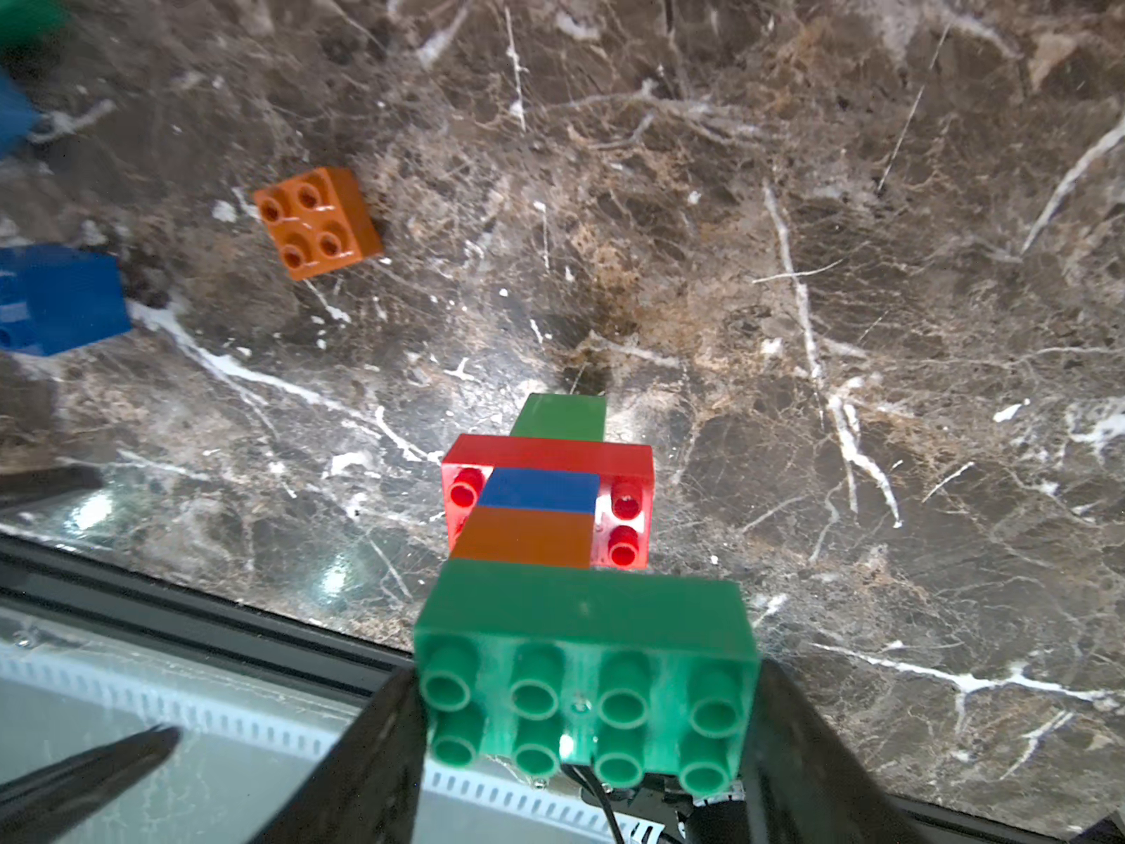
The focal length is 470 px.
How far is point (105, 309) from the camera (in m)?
0.21
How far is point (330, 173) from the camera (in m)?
0.17
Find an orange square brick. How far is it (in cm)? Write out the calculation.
Pixel: (314, 212)
Endpoints: (274, 239), (366, 205)
Span in the image = √((366 − 274)² + (239 − 205)²) = 98 px
Actual span ≈ 3.6 cm
Depth = focal length × actual span / span in the image = 470 × 3.6 / 98 = 17.3 cm
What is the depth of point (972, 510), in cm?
23.8
